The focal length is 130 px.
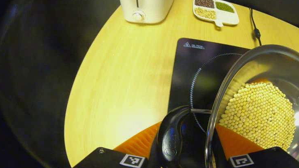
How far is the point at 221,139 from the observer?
0.319ft

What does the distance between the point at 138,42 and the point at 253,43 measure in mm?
349

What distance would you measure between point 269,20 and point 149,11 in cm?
49.4

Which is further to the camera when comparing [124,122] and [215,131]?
[124,122]

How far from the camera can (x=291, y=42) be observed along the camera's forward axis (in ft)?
0.830

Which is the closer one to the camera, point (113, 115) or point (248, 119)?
point (248, 119)

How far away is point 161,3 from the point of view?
0.900ft

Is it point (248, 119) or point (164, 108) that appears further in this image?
point (164, 108)

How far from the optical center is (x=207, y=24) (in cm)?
32.7

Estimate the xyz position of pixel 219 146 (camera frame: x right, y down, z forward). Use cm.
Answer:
(5.3, 6.4, 8.8)

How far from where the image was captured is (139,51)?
1.058 ft

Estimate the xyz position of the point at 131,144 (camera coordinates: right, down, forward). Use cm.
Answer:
(-2.0, 6.2, 10.9)

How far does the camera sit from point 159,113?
0.258 meters

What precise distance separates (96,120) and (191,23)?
39.5 cm

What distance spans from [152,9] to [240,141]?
0.356m

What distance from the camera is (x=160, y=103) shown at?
26.3 cm

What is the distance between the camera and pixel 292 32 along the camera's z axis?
0.264m
